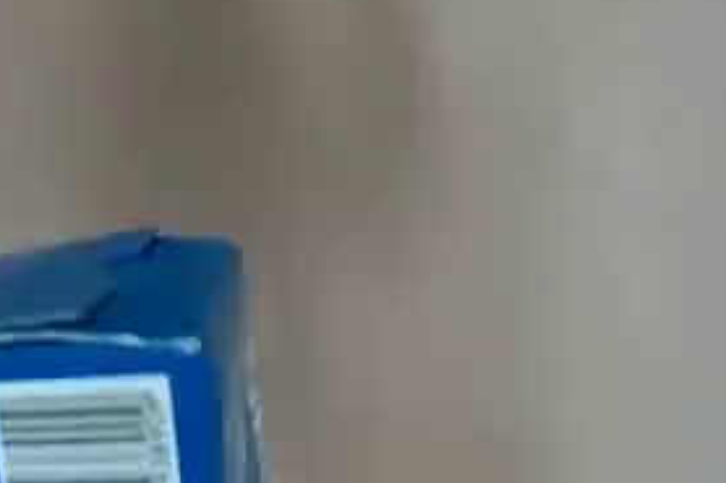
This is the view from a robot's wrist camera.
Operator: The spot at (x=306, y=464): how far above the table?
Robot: About 0.0 in.
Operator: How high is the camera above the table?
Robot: About 18.4 in.
